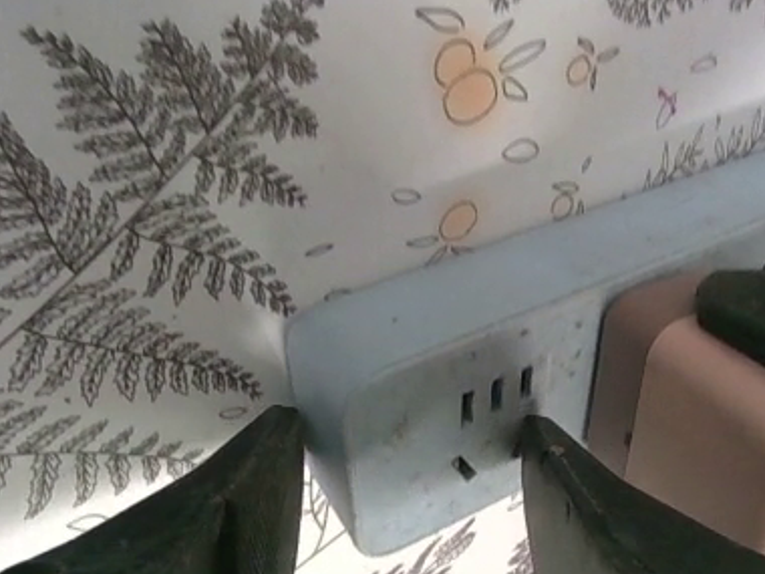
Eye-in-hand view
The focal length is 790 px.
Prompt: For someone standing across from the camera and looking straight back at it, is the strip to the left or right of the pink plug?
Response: right

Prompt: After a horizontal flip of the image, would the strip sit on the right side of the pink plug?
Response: yes

